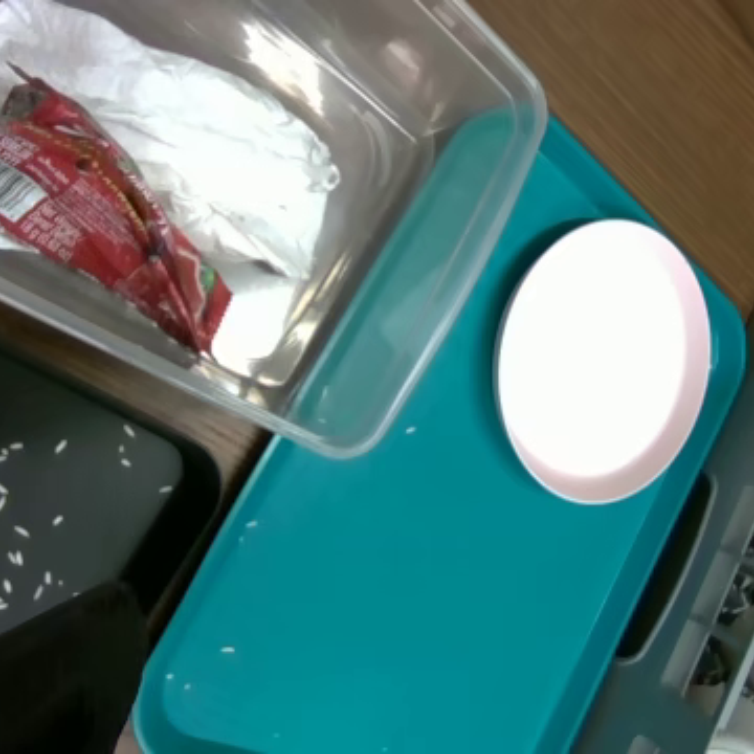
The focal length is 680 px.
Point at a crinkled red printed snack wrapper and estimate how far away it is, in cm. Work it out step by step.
Position in the image: (38, 174)
Edge pixels: (50, 259), (119, 148)
Size in the image = √((119 − 50)² + (259 − 148)²) = 131 px
Physical size ≈ 5.1 cm
Distance from the camera = focal length × physical size ÷ size in the image = 680 × 5.1 ÷ 131 = 26.5 cm
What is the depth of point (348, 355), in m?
0.346
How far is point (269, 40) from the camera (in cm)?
32.7
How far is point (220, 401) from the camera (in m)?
0.297
